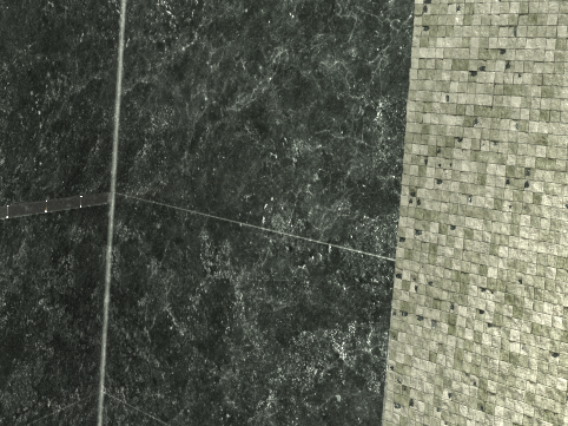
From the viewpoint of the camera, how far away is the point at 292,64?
2233 millimetres

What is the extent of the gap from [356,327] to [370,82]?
1.64ft

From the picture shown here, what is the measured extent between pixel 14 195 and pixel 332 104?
2.59ft

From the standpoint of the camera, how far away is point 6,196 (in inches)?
93.6

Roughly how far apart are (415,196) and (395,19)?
1.15 feet

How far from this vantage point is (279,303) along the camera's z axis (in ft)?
7.51

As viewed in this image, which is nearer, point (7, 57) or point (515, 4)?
point (515, 4)

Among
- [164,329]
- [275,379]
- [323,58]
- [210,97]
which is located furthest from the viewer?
[164,329]

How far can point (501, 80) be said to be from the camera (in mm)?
1810

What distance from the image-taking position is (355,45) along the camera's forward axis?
2.09m

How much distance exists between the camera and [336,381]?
2158 millimetres

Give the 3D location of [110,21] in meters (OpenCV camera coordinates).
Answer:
(-0.45, -0.50, 2.69)

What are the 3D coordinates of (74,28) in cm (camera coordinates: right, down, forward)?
(-51, -45, 254)

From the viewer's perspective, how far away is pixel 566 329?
1.72 metres

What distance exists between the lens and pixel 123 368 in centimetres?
278

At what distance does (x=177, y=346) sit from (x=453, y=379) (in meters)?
0.89

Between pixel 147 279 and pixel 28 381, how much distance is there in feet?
1.26

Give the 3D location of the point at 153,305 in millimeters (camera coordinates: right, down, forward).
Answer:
(-332, 235, 2660)

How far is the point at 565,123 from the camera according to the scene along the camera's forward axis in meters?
1.72

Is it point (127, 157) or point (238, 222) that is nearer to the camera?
point (238, 222)

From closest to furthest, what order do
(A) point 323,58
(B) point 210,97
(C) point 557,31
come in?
1. (C) point 557,31
2. (A) point 323,58
3. (B) point 210,97

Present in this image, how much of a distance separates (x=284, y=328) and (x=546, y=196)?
75cm

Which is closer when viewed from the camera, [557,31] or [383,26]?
[557,31]
